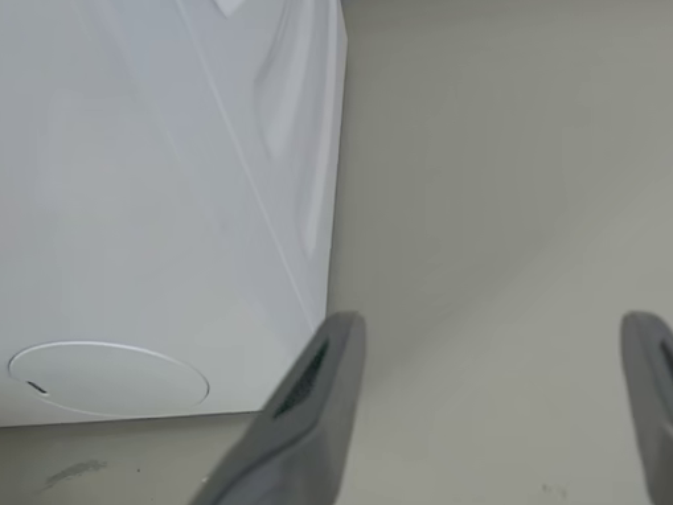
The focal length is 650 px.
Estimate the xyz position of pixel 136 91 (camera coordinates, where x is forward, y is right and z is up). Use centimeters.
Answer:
(26.7, -7.2, 5.9)

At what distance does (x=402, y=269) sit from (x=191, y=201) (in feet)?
0.992

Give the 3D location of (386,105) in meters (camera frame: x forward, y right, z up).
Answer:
(0.735, 0.057, 0.163)

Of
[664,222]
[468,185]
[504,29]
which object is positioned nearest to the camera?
[664,222]

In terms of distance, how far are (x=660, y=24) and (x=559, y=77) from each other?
0.163 meters

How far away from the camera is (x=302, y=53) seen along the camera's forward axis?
558 millimetres

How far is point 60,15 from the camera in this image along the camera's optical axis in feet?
0.797

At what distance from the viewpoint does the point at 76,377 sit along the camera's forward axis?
450mm

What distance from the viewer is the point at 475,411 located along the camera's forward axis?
485mm

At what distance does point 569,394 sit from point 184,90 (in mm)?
346

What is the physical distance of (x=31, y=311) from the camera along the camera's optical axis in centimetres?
38.9

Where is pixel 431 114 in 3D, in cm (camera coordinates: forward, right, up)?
(71.1, 10.3, 15.0)

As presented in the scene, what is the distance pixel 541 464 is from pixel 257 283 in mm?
243

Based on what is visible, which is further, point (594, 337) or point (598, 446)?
point (594, 337)

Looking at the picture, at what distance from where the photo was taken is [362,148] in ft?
2.285

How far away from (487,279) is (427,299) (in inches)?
2.19

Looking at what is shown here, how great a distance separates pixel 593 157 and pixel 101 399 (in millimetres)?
482

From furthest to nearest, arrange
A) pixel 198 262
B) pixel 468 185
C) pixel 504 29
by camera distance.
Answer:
pixel 504 29, pixel 468 185, pixel 198 262

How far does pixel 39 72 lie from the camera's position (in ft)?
0.859

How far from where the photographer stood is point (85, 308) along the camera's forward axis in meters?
0.385

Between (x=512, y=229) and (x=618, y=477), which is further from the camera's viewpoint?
(x=512, y=229)

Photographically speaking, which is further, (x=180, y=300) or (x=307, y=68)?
(x=307, y=68)

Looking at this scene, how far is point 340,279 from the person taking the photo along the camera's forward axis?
1.946 ft
